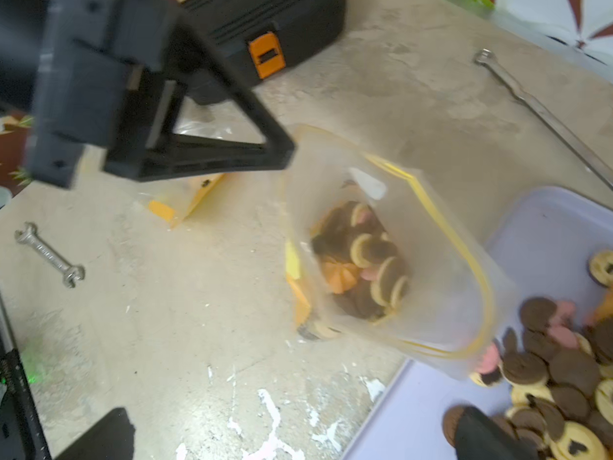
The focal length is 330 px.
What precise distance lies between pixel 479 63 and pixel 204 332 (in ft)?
1.432

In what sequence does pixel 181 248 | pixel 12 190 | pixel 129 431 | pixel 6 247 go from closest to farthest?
1. pixel 129 431
2. pixel 181 248
3. pixel 6 247
4. pixel 12 190

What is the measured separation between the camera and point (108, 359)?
0.368m

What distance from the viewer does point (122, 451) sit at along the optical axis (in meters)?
0.087

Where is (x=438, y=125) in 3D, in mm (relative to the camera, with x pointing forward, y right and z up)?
(394, 152, 112)

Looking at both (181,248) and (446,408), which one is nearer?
(446,408)

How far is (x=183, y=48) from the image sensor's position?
4.96 inches

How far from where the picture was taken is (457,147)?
0.380m

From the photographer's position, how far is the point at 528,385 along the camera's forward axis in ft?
0.859

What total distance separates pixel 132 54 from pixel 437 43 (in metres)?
0.440

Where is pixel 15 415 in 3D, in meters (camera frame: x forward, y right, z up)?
(0.355, -0.330, -0.196)

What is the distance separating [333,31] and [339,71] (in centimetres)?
5.3

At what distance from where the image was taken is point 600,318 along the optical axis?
27.3cm

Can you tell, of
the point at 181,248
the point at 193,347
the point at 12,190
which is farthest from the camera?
the point at 12,190

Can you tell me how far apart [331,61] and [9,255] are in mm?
525

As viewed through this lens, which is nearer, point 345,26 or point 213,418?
point 213,418

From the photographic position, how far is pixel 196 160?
15.6 centimetres

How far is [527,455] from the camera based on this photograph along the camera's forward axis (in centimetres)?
7.6

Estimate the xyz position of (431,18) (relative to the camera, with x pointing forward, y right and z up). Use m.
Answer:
(0.457, 0.165, 0.263)

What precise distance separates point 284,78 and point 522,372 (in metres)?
0.416

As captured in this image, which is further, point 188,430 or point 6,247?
point 6,247

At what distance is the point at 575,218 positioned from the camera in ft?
1.067

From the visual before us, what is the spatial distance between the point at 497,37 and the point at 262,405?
48.4cm
